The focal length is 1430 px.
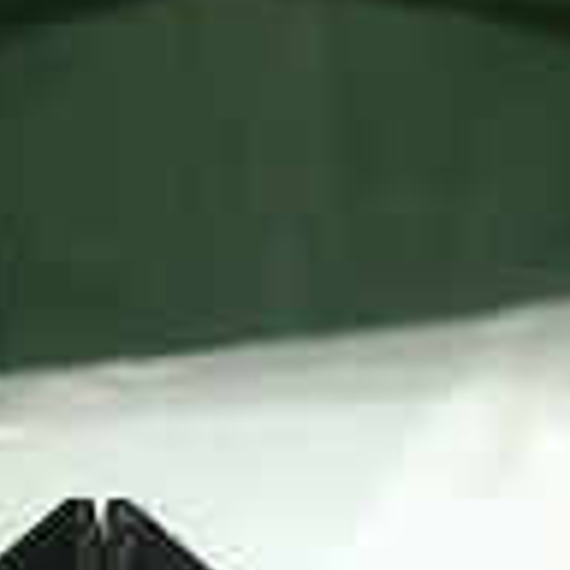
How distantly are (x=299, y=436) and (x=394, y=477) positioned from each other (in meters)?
0.030

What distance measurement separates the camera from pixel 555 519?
372mm

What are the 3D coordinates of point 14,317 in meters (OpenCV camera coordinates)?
(-0.055, 0.007, 0.290)

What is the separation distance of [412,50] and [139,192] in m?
0.077

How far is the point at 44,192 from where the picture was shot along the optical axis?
29.1 centimetres

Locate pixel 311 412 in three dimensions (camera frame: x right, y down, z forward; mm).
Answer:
(6, 29, 330)

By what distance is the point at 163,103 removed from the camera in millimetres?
303

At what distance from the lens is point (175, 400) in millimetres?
311

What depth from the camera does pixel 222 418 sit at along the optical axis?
318 mm

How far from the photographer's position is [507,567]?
0.366 m

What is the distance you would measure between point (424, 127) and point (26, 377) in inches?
4.40

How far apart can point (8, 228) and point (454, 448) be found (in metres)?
0.127

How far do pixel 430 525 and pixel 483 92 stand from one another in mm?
105

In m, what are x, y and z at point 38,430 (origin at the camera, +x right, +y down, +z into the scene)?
(-0.051, 0.030, 0.295)

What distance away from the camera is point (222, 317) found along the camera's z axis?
316 millimetres

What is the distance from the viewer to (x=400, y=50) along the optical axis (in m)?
0.334

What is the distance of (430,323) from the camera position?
0.346 metres

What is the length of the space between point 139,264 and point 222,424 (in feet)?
0.138
